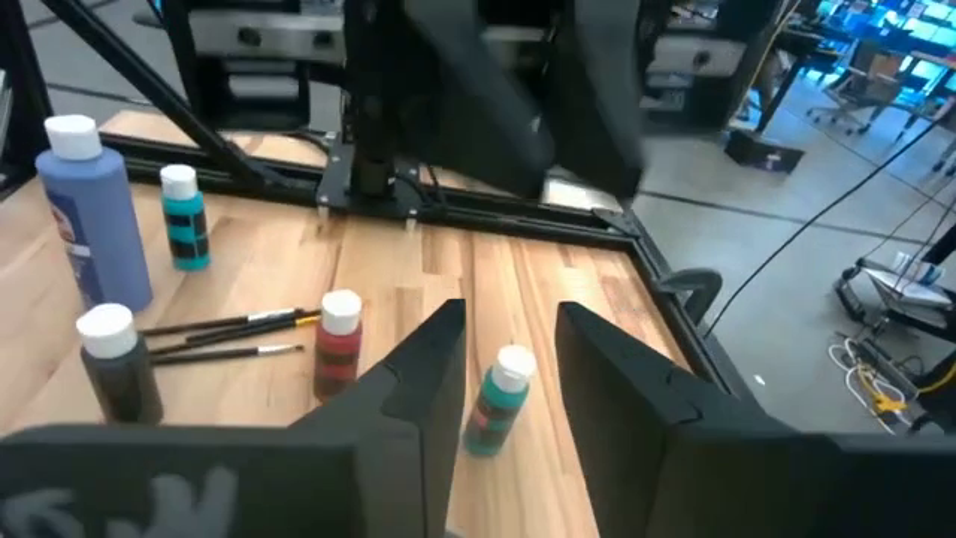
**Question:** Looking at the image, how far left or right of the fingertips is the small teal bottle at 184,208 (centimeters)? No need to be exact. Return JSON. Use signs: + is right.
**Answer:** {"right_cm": -27}

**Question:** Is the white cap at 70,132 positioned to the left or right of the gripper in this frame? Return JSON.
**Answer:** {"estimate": "left"}

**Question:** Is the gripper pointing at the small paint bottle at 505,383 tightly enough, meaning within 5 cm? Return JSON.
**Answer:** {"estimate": false}

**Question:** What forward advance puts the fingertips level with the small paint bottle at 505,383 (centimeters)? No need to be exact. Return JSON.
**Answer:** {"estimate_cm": 19}

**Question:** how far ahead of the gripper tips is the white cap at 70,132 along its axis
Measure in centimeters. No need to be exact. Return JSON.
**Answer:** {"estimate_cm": 24}

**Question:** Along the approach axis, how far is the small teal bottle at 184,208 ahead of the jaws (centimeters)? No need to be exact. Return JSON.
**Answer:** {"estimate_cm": 32}

